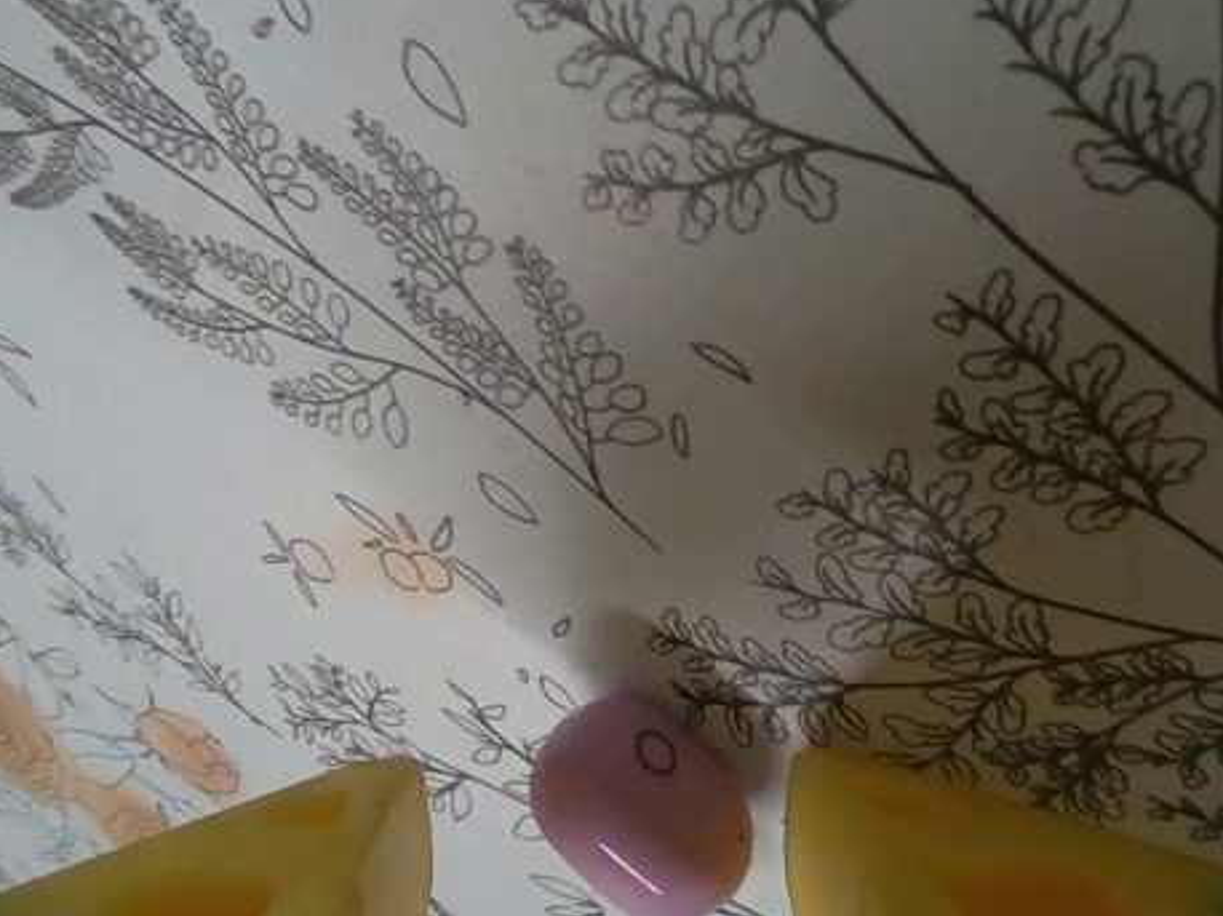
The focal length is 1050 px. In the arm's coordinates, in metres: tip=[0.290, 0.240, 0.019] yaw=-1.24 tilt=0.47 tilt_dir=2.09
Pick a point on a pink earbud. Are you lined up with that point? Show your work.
Pink earbud: at (644, 813)
Spot straight below the gripper: (608, 802)
Gap right in the picture ~ 0.003 m
Gap up in the picture ~ 0.000 m
Picture right, in the arm's axes = (cos(yaw), sin(yaw)) = (cos(-1.24), sin(-1.24)) = (0.325, -0.946)
Picture up, in the arm's axes = (-sin(yaw), cos(yaw)) = (0.946, 0.325)
Move = gap right * picture right + gap up * picture up = 0.003 * (0.325, -0.946) + 0.000 * (0.946, 0.325) = (0.001, -0.003) m
New position = tip + move = (0.290, 0.240) + (0.001, -0.003) = (0.291, 0.237) m
Length of the move = sqrt(0.001**2 + (-0.003)**2) = 0.003 m
Lined up (within 0.02 m)? 0.003 < 0.02, so yes
